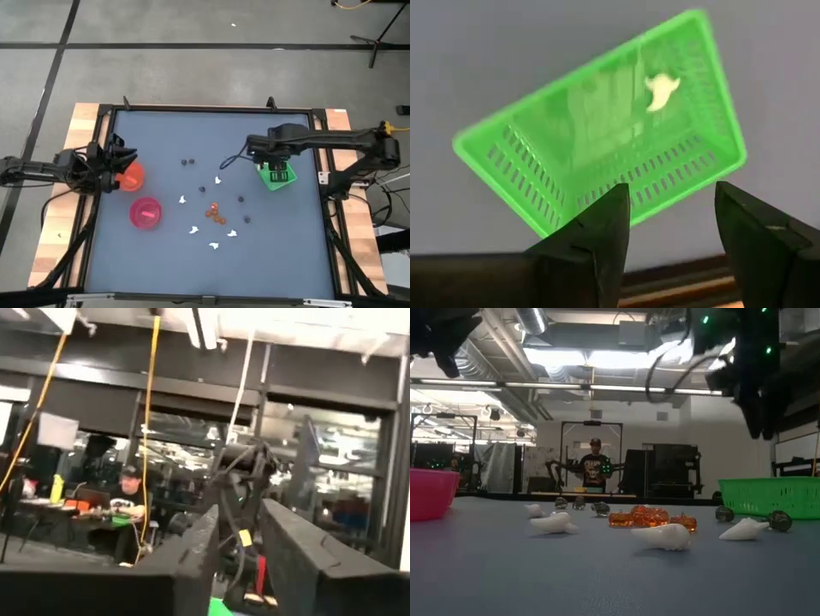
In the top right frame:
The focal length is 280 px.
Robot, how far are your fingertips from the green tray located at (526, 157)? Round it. 13cm
